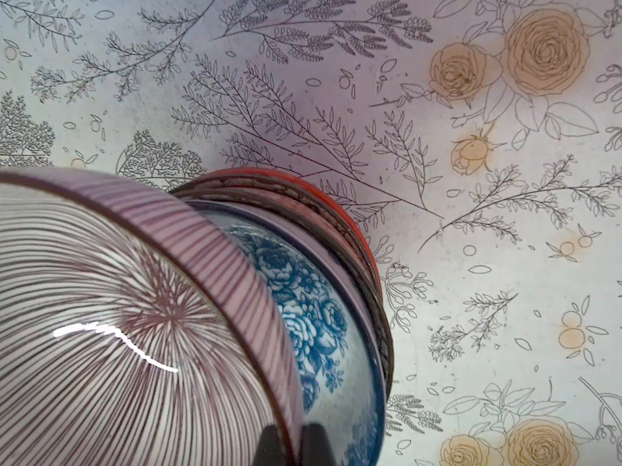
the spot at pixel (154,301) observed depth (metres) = 0.137
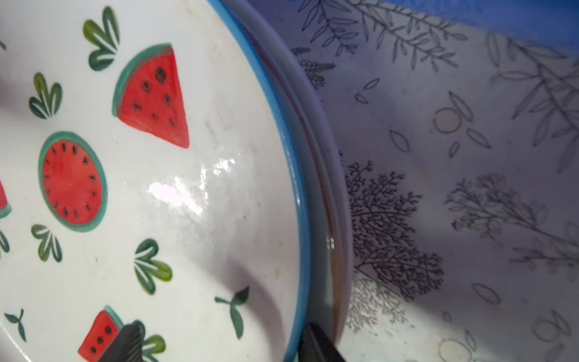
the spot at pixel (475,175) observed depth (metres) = 0.115
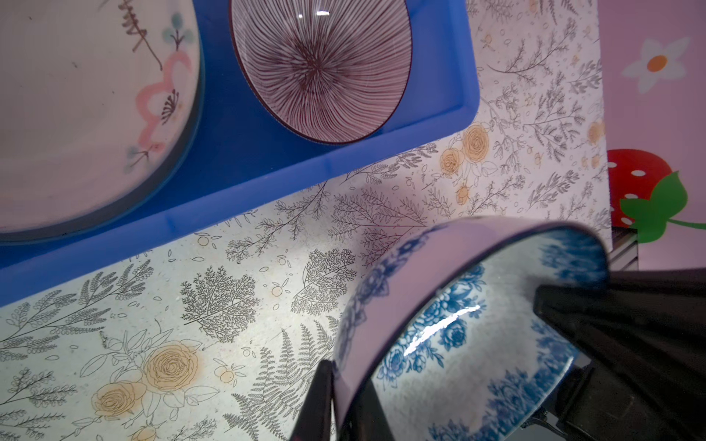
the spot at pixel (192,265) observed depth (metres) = 0.198
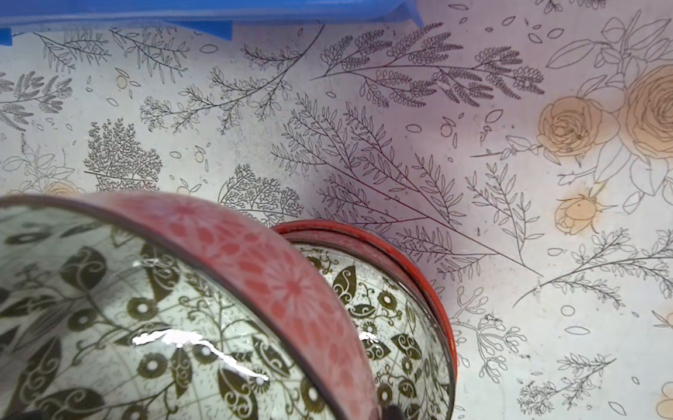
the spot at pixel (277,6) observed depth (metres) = 0.110
